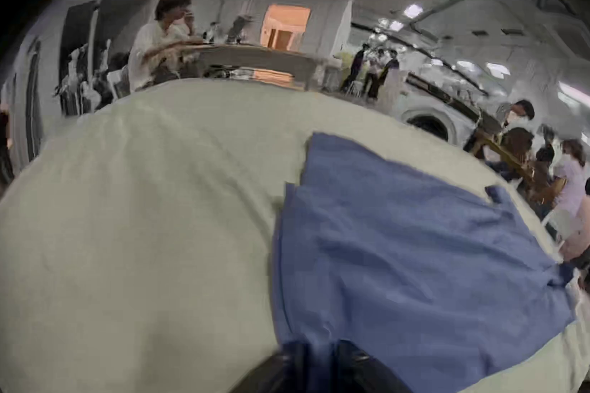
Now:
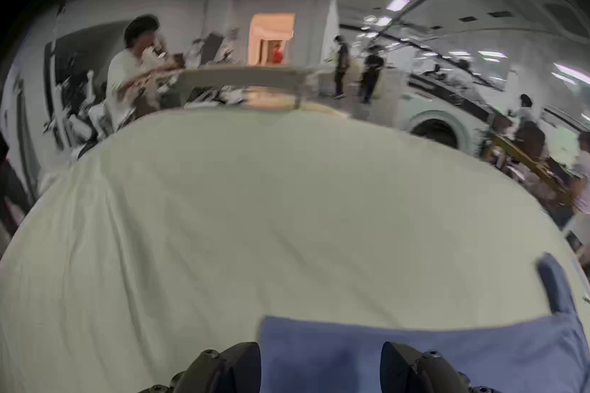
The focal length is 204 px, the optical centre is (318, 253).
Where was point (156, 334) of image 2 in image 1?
[217, 154]
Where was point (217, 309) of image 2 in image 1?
[257, 146]
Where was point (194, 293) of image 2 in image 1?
[242, 142]
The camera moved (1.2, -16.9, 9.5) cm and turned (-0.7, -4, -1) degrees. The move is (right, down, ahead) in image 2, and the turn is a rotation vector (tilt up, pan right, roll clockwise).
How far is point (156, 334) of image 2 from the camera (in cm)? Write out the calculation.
In image 1: (217, 154)
Lens distortion: too large to triangulate
Depth ≈ 10.2 cm
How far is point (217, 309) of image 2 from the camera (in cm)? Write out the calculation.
In image 1: (257, 146)
Lens distortion: too large to triangulate
Depth ≈ 12.3 cm
